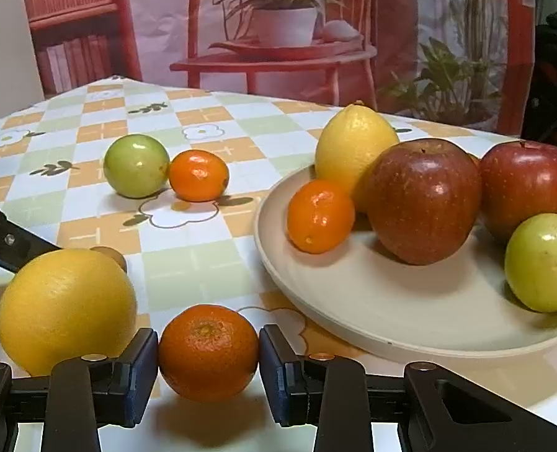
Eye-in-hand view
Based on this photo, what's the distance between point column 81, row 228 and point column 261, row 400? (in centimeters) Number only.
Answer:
18.3
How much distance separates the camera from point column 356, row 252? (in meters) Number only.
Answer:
0.250
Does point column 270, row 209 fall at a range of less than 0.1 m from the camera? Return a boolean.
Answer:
False
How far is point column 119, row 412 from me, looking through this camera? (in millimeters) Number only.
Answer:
93
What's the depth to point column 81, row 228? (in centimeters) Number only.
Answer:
28.8
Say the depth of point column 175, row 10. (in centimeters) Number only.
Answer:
83.3
